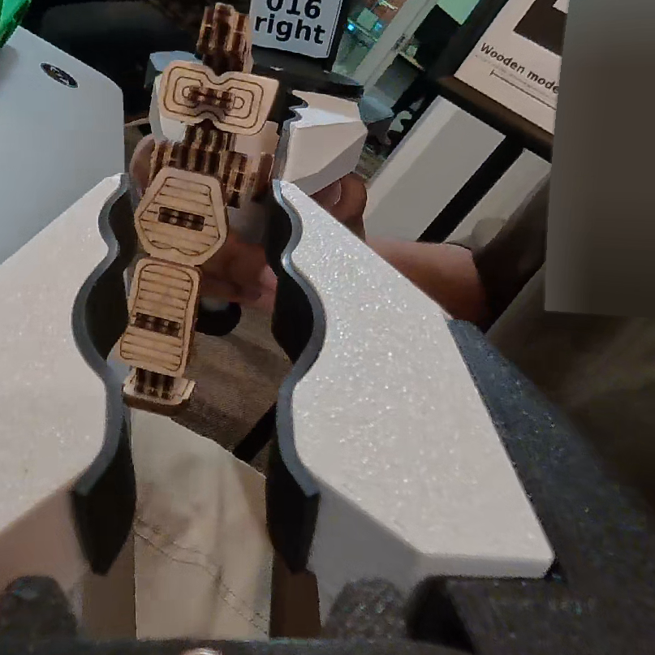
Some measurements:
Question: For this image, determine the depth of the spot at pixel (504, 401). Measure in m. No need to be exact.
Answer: 0.09 meters

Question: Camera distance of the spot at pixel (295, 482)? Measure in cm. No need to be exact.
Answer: 7 centimeters

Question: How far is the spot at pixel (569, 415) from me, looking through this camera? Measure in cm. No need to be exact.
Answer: 29 centimeters

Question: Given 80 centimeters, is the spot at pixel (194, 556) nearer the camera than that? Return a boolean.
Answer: true

